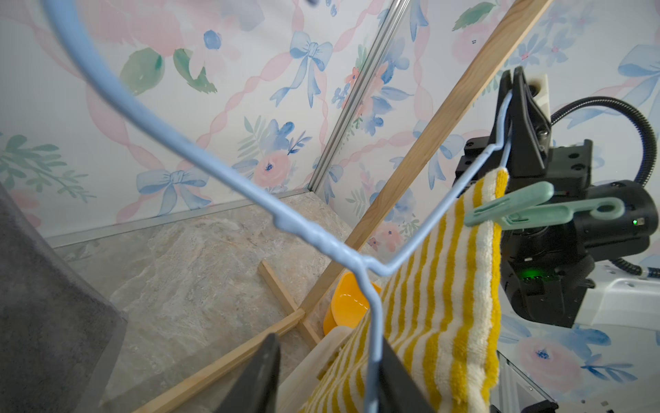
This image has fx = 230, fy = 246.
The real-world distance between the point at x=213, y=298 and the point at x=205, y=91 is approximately 13.9 inches.
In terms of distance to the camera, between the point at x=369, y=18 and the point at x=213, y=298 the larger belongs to the point at x=369, y=18.
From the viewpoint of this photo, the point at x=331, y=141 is 33.1 inches away.
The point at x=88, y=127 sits 13.1 inches from the camera.
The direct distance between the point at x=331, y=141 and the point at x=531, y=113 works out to 26.6 inches.
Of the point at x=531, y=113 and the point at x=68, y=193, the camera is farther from the point at x=68, y=193.
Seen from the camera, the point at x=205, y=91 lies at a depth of 16.8 inches.
